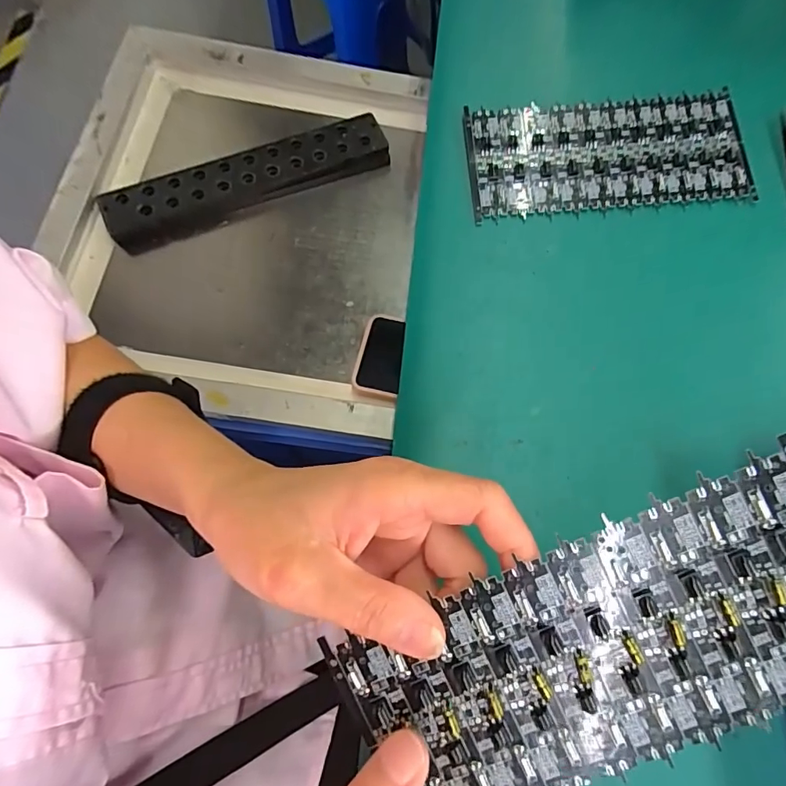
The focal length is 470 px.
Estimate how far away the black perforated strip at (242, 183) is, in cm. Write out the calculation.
Edge pixels: (106, 229), (388, 140)
Physical size ≈ 30.4 cm
Size in pixels = √((388 - 106)² + (229 - 140)²) = 296 px
Distance from the camera = focal length · physical size / size in pixels = 470 · 30.4 / 296 = 48.3 cm
